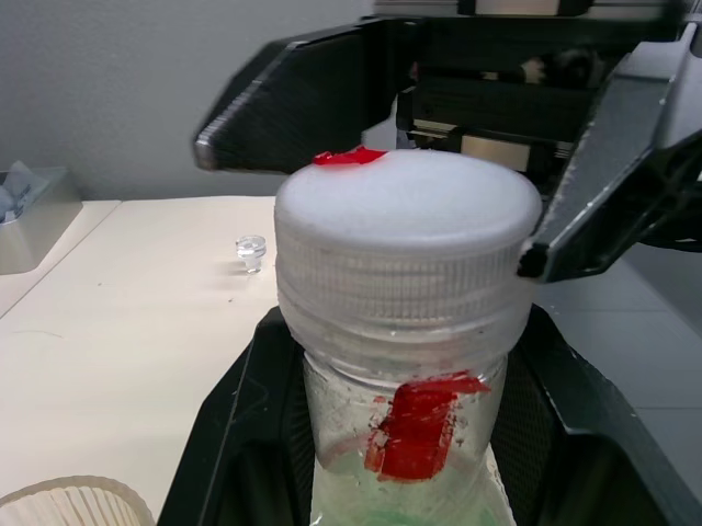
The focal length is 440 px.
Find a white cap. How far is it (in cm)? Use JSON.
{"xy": [362, 263], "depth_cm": 5.2}
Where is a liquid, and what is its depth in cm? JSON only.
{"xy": [444, 504], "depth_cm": 7.1}
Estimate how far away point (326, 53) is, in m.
0.09
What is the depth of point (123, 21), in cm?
53.3
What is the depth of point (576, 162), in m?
0.06
